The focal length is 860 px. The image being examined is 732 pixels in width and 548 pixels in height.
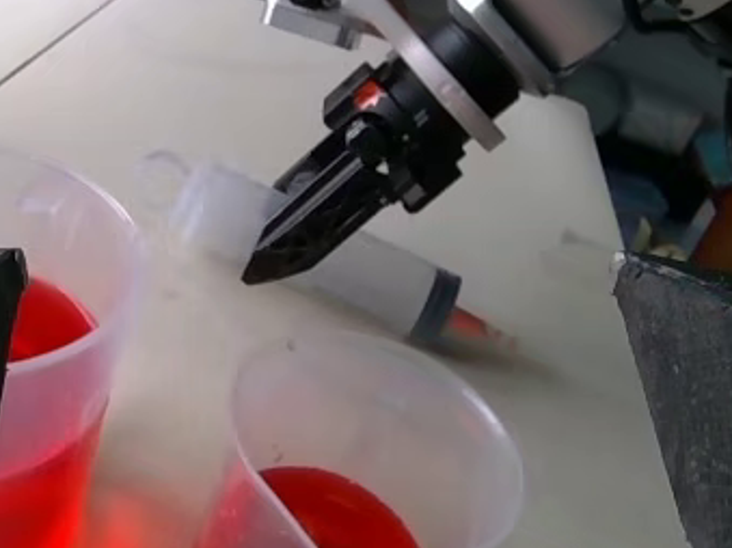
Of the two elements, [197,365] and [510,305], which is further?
[510,305]

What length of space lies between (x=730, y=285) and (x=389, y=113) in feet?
0.874

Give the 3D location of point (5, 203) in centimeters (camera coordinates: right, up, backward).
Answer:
(-10.4, 2.0, -23.4)

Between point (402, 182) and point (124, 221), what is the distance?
0.150 metres

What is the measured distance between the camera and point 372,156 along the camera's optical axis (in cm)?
34.2

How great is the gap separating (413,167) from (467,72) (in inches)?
1.68

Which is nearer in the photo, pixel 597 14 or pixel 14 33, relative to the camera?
pixel 597 14

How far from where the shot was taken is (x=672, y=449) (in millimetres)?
96

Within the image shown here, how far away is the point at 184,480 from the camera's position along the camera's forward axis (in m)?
0.293

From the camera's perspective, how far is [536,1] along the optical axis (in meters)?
0.332

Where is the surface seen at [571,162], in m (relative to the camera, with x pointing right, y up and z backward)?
(0.144, 0.080, -0.637)

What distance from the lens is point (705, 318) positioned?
0.085 metres

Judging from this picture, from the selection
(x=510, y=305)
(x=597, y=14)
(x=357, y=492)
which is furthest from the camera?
(x=510, y=305)

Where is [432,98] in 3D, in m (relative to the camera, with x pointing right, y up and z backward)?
(0.025, 0.069, -0.340)

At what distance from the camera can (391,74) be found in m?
0.347

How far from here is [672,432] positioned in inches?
3.74

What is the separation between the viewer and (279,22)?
34.1 cm

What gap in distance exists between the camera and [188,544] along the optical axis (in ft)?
0.903

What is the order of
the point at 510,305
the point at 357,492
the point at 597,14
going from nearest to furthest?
the point at 357,492
the point at 597,14
the point at 510,305

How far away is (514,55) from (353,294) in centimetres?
12.5

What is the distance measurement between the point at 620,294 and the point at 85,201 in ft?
0.555

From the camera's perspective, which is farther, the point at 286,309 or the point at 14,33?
the point at 14,33
